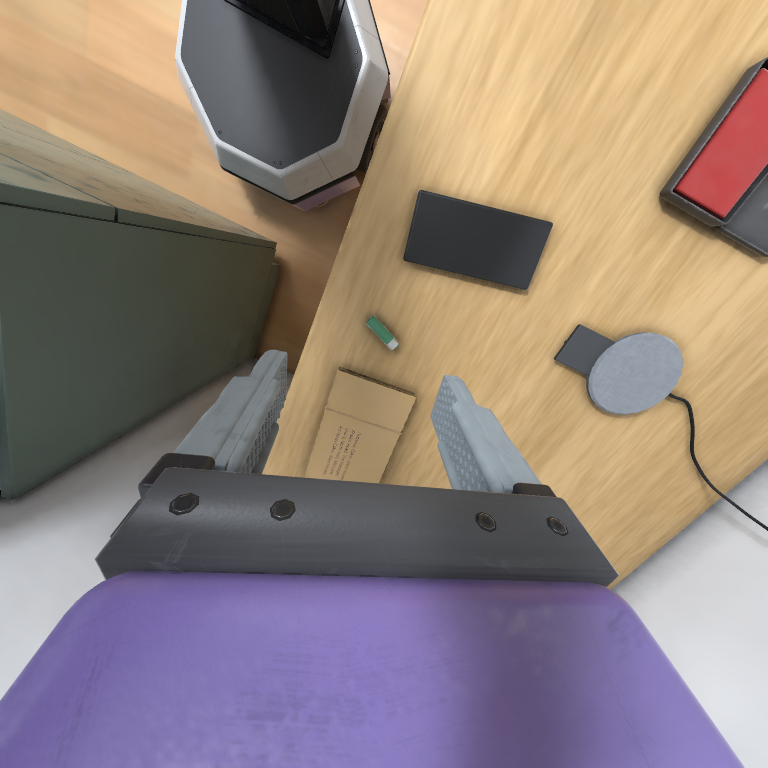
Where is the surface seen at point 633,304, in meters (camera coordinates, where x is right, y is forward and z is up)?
(0.296, 0.341, 0.094)

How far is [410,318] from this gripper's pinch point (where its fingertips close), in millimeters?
229

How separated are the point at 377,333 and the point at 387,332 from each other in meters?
0.013

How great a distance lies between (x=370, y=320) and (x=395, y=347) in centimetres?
4.6

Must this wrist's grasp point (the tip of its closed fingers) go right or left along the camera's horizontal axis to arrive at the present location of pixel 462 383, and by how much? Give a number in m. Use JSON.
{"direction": "right", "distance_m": 0.050}

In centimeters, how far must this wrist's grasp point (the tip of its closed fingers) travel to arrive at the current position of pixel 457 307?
24.3

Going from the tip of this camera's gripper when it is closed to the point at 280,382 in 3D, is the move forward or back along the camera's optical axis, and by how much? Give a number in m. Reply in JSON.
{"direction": "back", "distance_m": 0.023}

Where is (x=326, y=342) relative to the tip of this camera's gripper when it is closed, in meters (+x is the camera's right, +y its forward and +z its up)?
(-0.066, 0.226, 0.056)

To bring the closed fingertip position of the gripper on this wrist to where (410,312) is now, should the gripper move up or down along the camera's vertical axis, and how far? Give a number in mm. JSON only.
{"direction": "up", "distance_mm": 91}

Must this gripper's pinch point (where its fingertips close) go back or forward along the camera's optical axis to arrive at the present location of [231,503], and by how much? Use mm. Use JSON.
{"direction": "back", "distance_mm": 98}

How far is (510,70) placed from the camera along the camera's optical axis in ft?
0.890

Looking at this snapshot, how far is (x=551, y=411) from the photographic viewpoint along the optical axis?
397 millimetres

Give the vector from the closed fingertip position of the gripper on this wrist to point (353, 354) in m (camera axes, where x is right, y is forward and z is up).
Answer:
(-0.030, 0.230, 0.041)

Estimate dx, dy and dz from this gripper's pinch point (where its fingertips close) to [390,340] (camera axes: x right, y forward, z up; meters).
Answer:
(0.018, 0.206, 0.056)

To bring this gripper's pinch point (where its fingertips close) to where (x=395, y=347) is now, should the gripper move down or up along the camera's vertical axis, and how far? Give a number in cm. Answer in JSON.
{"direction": "up", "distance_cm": 4.7}

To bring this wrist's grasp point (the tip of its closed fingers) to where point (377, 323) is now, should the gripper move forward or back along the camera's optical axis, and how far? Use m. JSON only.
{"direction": "forward", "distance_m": 0.201}

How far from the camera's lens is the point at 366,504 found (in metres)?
0.061

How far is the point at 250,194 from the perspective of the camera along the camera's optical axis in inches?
38.44

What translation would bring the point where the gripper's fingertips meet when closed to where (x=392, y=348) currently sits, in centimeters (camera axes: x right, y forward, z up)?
(2.1, 21.0, 4.6)
